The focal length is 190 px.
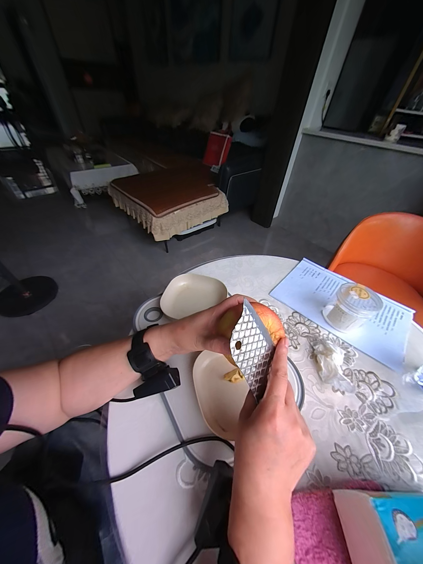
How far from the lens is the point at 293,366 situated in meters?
0.37

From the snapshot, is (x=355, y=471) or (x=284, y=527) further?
(x=355, y=471)

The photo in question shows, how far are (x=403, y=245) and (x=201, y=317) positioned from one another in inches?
41.42

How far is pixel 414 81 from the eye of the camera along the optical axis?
1.26 meters

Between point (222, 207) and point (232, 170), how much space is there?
0.31 meters

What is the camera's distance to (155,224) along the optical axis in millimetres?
1474

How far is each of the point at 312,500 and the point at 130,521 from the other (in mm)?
230

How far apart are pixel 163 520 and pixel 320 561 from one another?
0.18m

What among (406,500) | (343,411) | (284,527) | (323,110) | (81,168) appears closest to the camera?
(284,527)

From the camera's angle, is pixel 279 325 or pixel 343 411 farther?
pixel 343 411

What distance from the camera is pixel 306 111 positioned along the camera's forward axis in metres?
1.66

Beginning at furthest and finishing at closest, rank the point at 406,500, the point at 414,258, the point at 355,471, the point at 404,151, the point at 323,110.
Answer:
the point at 323,110 → the point at 404,151 → the point at 414,258 → the point at 355,471 → the point at 406,500

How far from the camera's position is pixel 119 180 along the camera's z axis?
174.3 centimetres

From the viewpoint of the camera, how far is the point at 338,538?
229 mm

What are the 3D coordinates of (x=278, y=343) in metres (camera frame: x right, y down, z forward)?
(0.084, 0.078, 0.247)

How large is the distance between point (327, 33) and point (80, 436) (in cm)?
266.2

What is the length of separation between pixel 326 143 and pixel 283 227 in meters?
0.73

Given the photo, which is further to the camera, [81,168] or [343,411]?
[81,168]

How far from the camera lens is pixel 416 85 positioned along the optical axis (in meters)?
1.28

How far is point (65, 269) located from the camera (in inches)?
56.39

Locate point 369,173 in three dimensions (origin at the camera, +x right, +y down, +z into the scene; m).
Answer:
(1.153, -0.794, 1.418)

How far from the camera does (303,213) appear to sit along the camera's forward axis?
187.1 centimetres

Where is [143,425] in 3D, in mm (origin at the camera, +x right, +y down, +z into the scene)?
(-107, 226, 306)
